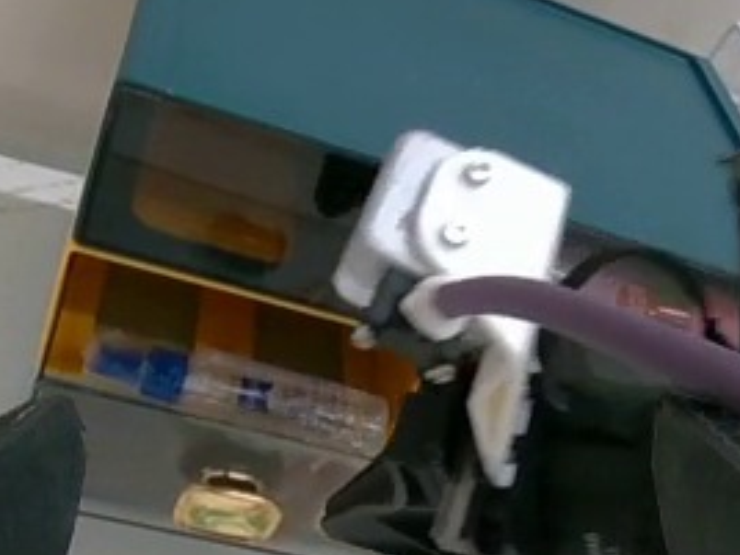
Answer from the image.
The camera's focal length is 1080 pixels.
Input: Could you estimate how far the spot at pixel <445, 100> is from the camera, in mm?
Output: 466 millimeters
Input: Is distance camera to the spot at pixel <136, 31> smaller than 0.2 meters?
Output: No
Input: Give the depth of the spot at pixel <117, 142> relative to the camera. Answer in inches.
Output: 15.5 inches
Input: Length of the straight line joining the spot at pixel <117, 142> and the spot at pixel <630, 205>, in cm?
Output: 21.4 centimeters
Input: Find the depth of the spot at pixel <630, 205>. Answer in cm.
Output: 46.1 centimeters
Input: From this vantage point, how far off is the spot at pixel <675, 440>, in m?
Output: 0.136 meters
